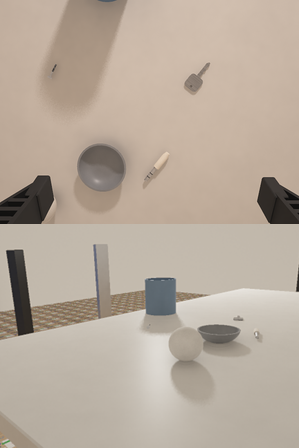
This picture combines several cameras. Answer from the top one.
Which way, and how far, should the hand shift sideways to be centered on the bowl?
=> Roughly 86 millimeters to the left for the bowl.
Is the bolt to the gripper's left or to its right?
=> left
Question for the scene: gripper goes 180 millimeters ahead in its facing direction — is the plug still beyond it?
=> Yes.
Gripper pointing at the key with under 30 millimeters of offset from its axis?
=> No.
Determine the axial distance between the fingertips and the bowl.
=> Looks like 254 millimeters.
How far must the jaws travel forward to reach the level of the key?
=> 285 millimeters forward.
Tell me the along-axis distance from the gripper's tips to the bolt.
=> 303 millimeters or so.
